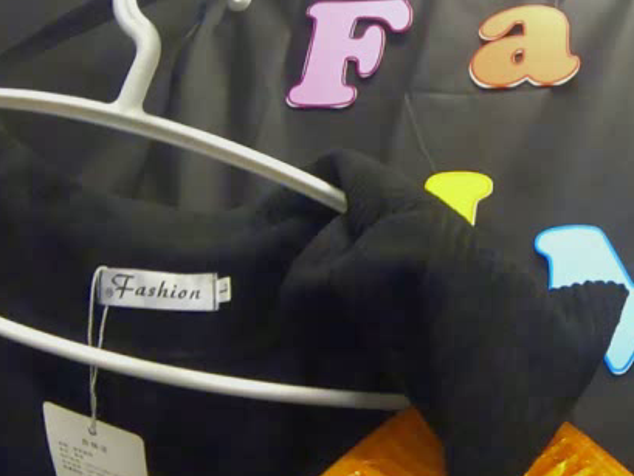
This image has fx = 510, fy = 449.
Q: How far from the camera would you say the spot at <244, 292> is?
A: roughly 18.7 centimeters
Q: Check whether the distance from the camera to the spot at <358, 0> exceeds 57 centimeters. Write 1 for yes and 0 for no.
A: 1
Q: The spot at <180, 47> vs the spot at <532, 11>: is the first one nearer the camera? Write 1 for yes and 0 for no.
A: 0
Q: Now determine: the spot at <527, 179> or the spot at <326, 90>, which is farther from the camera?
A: the spot at <326, 90>
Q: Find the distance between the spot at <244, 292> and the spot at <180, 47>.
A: roughly 132.2 centimeters
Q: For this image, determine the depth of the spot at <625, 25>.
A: roughly 82.1 centimeters
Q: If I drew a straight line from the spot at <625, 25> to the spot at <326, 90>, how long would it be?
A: roughly 69.7 centimeters
